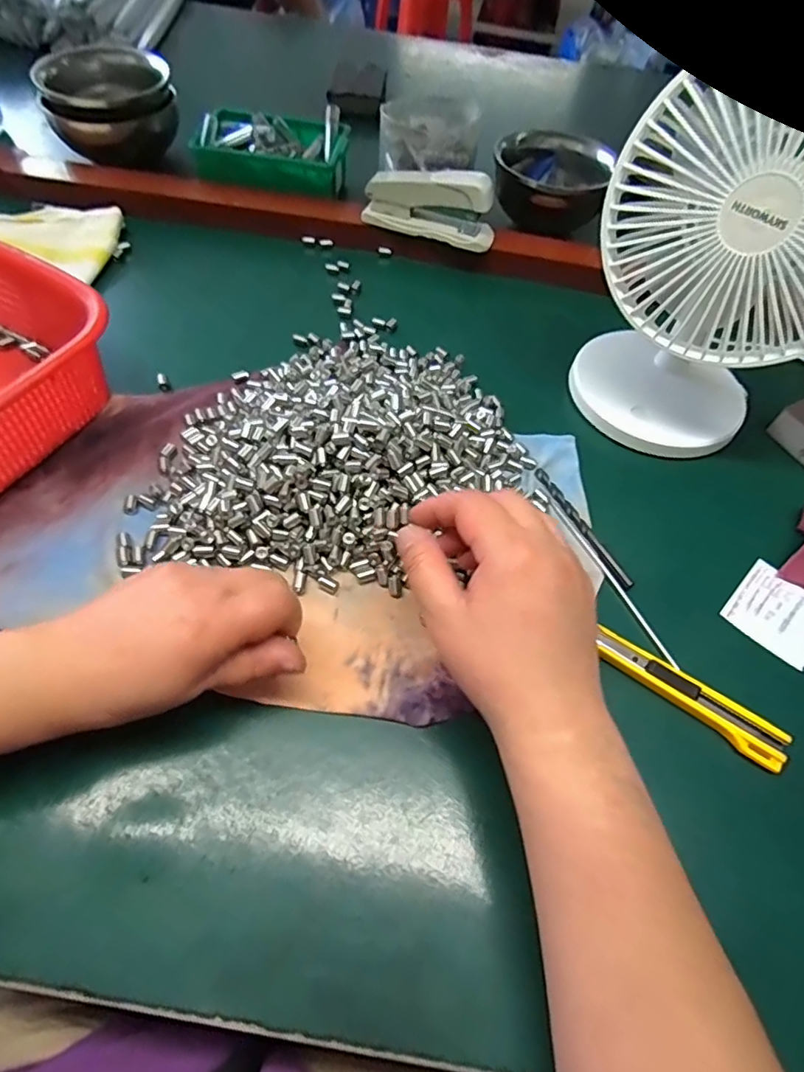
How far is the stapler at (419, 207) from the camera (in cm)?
51.2
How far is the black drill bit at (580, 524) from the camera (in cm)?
37.1
